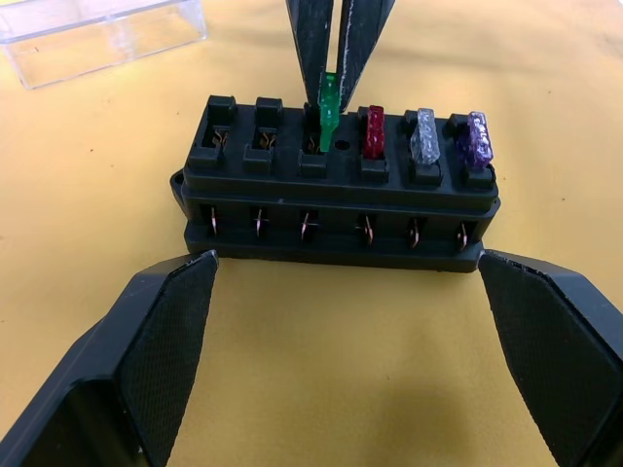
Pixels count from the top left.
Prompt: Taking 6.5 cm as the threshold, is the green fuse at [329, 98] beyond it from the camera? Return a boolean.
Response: true

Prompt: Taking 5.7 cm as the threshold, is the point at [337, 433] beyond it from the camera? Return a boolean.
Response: true

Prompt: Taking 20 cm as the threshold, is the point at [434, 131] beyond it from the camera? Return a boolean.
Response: false

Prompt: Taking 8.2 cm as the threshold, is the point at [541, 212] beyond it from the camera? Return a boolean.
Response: true

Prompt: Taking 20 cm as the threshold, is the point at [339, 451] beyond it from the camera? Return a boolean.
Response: false

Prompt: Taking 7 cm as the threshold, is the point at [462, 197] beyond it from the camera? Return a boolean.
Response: true

